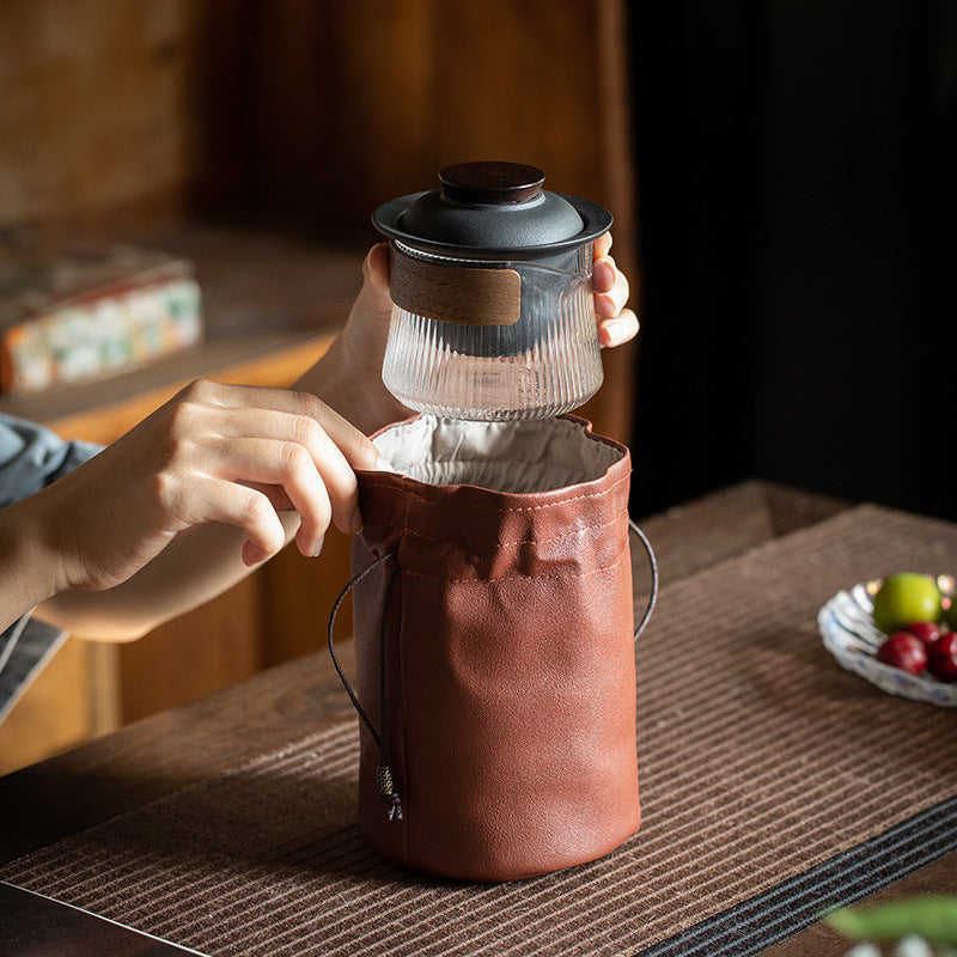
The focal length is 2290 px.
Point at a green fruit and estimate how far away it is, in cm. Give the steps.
Location: (906, 602)
Edge pixels: (875, 615), (937, 587)
Apparent span = √((937 - 875)² + (615 - 587)²) = 68 px
True span ≈ 3.5 cm
Depth = focal length · true span / apparent span = 2290 · 3.5 / 68 = 117.9 cm
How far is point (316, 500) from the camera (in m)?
0.943
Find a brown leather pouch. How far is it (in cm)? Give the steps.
Location: (495, 646)
Edge pixels: (495, 424), (495, 879)
Apparent span = 879 - 424 = 455 px
True span ≈ 19.2 cm
Depth = focal length · true span / apparent span = 2290 · 19.2 / 455 = 96.6 cm
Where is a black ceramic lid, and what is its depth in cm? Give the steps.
Location: (492, 214)
Edge pixels: (372, 214), (609, 217)
Apparent span = √((609 - 372)² + (217 - 214)²) = 237 px
True span ≈ 9.8 cm
Depth = focal length · true span / apparent span = 2290 · 9.8 / 237 = 94.7 cm
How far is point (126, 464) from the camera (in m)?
0.955
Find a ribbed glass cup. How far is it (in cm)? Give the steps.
Location: (504, 353)
Edge pixels: (386, 386), (592, 319)
Apparent span = √((592 - 386)² + (386 - 319)²) = 217 px
True span ≈ 9.4 cm
Depth = focal length · true span / apparent span = 2290 · 9.4 / 217 = 99.2 cm
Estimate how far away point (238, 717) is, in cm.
114.2
